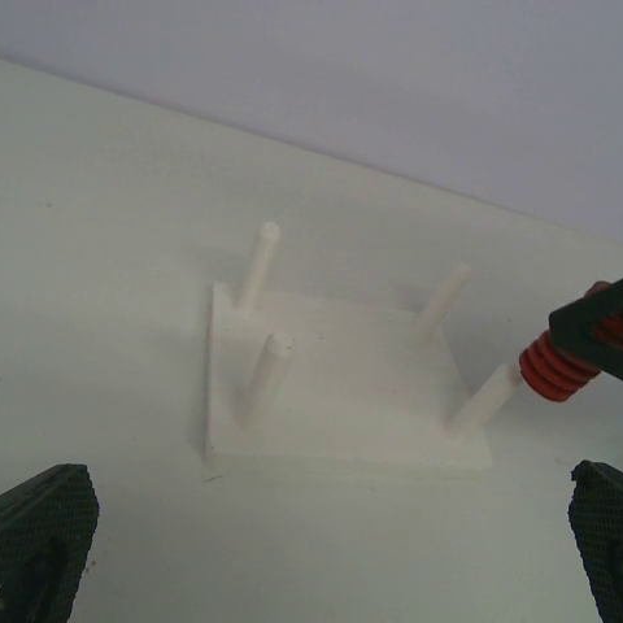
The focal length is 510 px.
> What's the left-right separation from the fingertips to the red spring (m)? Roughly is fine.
right: 0.10 m
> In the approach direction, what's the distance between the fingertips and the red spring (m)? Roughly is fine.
0.11 m
